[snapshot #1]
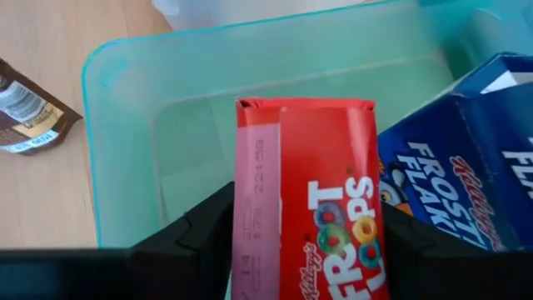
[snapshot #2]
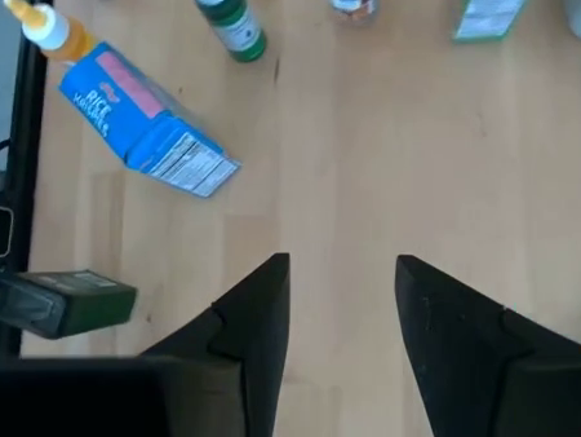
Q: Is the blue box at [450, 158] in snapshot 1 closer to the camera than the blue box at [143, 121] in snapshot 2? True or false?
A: true
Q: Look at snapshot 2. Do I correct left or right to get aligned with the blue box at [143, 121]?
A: left
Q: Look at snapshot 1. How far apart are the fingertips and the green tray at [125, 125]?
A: 114 mm
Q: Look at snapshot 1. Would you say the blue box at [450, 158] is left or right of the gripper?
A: right
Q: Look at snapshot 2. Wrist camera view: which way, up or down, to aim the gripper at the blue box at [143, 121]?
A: up
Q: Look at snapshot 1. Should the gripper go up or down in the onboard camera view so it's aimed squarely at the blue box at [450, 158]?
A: up
